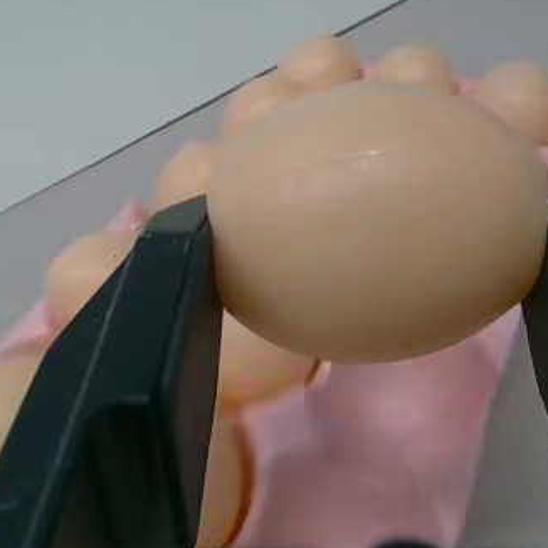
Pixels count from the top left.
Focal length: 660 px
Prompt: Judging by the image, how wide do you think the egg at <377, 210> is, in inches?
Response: Maybe 1.7in.

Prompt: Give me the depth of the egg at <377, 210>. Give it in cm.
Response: 7.9cm, roughly.

